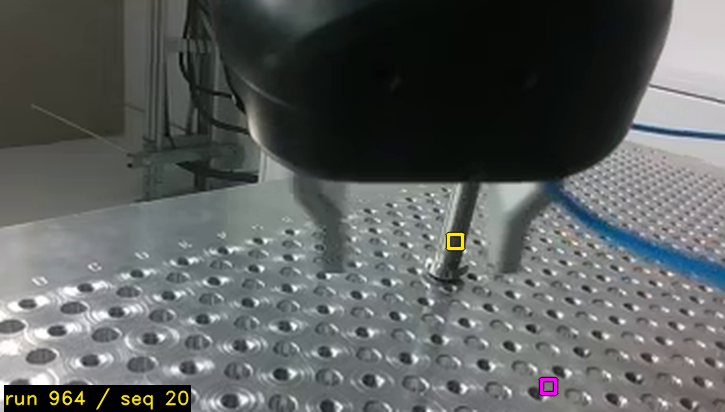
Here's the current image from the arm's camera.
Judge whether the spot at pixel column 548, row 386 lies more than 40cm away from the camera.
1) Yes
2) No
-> 2
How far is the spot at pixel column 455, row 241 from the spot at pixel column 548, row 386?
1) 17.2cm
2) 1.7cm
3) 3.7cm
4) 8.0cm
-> 4
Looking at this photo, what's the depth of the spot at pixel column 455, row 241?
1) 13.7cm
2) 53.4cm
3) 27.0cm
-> 3
